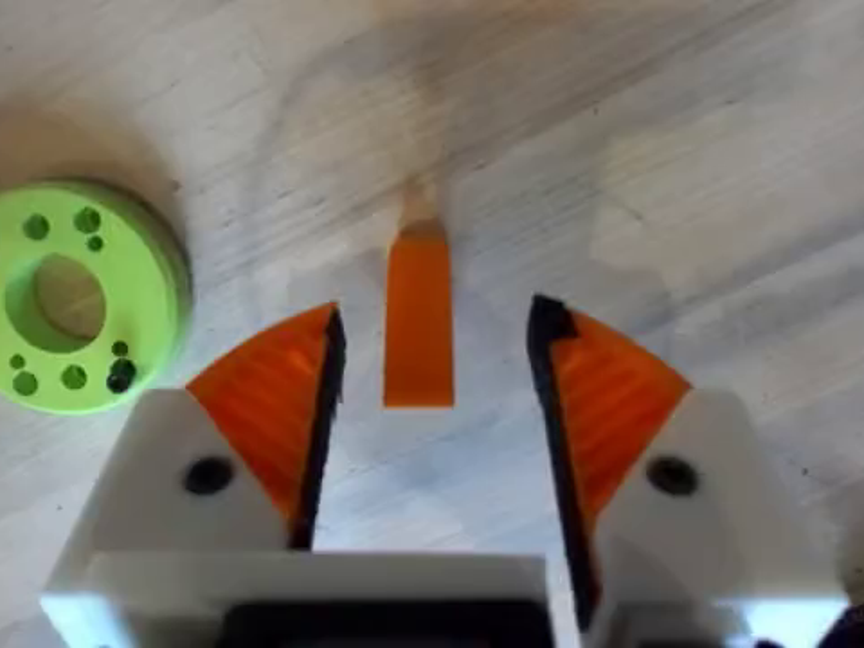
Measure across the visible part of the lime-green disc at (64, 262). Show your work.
Real size ≈ 8.9 cm
Edge pixels: (64, 182), (64, 413)
Size in the image = 413 - 182 = 231 px
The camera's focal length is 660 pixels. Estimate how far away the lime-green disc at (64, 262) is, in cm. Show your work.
Distance from the camera = focal length · real size / size in the image = 660 · 8.9 / 231 = 25.4 cm
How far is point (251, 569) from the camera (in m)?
0.106
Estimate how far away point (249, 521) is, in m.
0.118
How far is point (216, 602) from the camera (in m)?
0.105
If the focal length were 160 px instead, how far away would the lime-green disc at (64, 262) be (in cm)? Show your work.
Distance from the camera = focal length · real size / size in the image = 160 · 8.9 / 231 = 6.2 cm
